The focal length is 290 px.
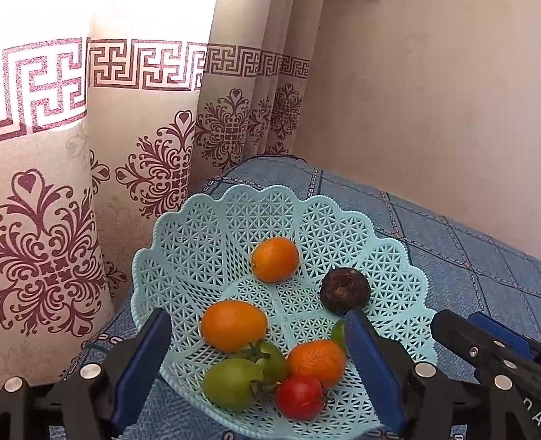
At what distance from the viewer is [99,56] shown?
8.17 inches

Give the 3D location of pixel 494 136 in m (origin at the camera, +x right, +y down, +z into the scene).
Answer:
(0.888, -0.346, 0.867)

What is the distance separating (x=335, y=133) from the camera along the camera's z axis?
3.448 feet

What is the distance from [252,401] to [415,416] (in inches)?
3.53

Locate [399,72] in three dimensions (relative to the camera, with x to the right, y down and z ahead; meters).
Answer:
(0.466, -0.533, 0.880)

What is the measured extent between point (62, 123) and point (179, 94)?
5.72 inches

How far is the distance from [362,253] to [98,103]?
0.949ft

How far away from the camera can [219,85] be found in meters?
0.410

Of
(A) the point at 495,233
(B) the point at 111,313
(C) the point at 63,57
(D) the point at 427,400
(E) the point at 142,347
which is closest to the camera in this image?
(D) the point at 427,400

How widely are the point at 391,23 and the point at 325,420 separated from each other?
1124 millimetres

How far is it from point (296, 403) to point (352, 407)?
4.1 cm

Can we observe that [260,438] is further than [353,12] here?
No

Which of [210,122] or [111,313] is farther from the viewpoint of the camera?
[210,122]

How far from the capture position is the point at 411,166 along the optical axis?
3.380 feet

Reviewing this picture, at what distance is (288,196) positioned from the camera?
0.273 m

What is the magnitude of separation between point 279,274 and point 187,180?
6.20 inches

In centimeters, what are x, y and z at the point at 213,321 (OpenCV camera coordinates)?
(-3.5, 6.3, 17.3)

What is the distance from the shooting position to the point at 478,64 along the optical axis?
0.766m

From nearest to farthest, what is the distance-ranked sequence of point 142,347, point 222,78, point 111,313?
point 142,347
point 111,313
point 222,78

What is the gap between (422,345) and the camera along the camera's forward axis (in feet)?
0.549

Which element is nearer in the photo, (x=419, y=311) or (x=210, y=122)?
(x=419, y=311)

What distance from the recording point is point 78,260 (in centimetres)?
17.0

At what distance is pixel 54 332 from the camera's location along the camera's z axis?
17.1 centimetres
